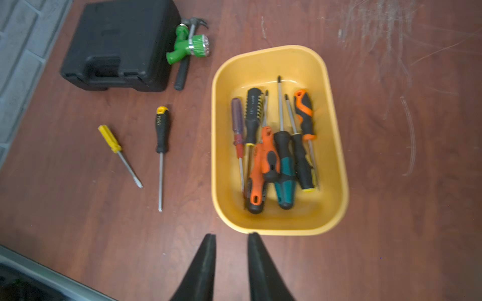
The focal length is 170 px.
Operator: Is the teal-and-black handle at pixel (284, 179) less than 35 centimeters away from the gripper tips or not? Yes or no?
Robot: Yes
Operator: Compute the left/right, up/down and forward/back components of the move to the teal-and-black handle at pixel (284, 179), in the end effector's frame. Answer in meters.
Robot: 0.071 meters right, then 0.057 meters down, then 0.134 meters forward
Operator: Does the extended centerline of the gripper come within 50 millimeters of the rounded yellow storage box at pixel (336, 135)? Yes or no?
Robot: No
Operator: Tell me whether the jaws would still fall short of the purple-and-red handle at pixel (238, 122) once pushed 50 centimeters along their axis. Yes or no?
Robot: No
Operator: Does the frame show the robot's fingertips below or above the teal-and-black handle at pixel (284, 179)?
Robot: Below
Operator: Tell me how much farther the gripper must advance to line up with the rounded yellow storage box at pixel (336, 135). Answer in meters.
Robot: About 0.132 meters
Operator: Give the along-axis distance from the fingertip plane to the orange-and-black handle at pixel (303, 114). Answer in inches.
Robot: About 7.8 inches
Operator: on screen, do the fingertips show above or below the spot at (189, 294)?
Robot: Above
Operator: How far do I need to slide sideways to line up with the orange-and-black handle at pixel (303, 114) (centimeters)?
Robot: 10.9 centimeters right
